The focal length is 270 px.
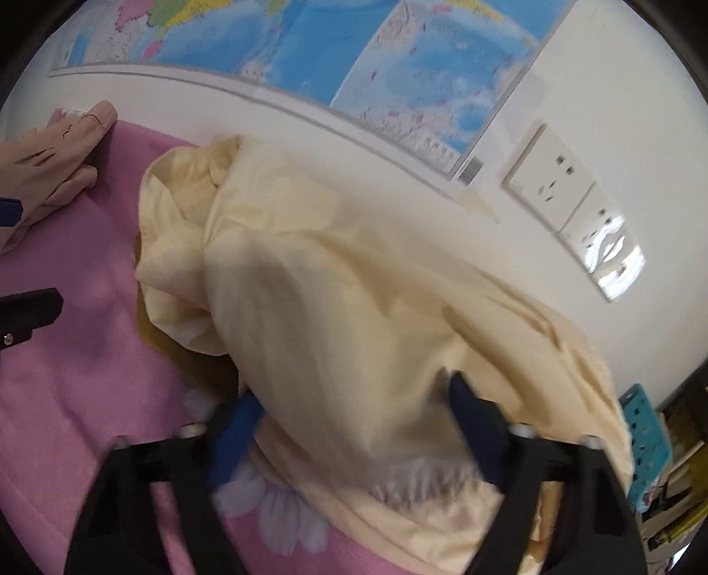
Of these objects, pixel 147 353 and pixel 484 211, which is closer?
pixel 147 353

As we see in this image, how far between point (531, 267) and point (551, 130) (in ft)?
0.563

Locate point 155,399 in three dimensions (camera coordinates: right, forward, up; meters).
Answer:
(-0.136, 0.139, -0.067)

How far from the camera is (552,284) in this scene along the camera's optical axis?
0.287m

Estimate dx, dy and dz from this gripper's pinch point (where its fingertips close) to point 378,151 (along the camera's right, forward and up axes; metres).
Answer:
(0.023, 0.119, 0.191)

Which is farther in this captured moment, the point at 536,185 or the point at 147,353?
the point at 536,185

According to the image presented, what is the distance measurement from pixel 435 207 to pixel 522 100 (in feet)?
0.548

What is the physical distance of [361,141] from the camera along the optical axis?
0.244 m

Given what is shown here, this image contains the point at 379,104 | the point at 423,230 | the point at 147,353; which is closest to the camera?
the point at 147,353

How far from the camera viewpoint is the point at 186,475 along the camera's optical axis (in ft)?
0.166

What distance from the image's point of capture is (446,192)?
10.24 inches

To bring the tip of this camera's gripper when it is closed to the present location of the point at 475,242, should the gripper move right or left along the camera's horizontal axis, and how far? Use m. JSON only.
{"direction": "right", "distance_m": 0.136}

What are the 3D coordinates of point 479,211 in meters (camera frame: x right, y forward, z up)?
(0.137, 0.264, 0.098)

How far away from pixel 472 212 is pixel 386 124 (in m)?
0.132

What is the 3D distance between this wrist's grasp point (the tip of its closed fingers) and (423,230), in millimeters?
207

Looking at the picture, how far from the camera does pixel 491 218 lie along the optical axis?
265 millimetres

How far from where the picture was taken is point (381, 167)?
25.7 centimetres

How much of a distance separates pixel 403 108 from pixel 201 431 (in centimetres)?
29.5

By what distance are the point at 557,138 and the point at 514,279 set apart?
0.186 metres

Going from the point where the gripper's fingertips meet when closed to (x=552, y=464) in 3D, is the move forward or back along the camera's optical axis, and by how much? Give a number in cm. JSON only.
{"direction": "back", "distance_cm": 7.5}

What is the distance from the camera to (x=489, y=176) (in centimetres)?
24.1

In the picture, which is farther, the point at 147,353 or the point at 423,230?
the point at 423,230

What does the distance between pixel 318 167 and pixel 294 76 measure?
0.113 metres

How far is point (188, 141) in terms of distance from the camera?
0.798ft

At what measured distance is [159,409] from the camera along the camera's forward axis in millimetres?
136

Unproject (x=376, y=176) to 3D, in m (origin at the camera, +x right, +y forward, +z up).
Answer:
(0.023, 0.262, 0.131)

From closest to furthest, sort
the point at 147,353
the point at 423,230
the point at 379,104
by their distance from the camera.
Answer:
the point at 147,353
the point at 379,104
the point at 423,230
